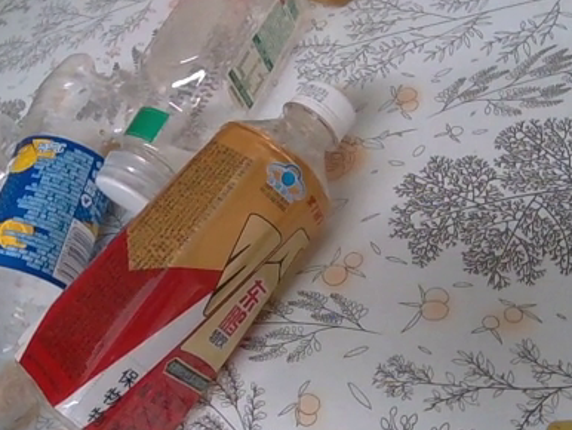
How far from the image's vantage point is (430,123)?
297mm

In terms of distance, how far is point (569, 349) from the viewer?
223 mm

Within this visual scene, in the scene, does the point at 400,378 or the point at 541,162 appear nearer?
the point at 400,378

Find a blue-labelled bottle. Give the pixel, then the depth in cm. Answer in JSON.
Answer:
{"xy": [39, 224], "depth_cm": 27.7}

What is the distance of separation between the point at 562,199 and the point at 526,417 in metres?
0.094

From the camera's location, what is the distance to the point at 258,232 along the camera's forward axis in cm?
23.3

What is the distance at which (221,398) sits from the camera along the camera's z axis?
0.843ft

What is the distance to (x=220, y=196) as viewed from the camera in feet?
0.760

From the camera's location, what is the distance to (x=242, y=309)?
0.240m

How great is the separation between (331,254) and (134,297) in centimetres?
9.9

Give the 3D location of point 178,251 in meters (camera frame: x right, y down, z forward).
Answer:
(-0.042, 0.014, 0.224)

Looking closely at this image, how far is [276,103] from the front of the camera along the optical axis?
1.113 feet

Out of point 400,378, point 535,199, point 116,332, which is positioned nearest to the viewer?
point 116,332

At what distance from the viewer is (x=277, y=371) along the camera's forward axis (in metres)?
0.255

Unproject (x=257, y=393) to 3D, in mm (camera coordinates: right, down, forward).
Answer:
(-13, 79, 252)

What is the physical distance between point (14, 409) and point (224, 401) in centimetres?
10.2

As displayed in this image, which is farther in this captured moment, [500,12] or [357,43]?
[357,43]

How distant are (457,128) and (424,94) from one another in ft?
0.096
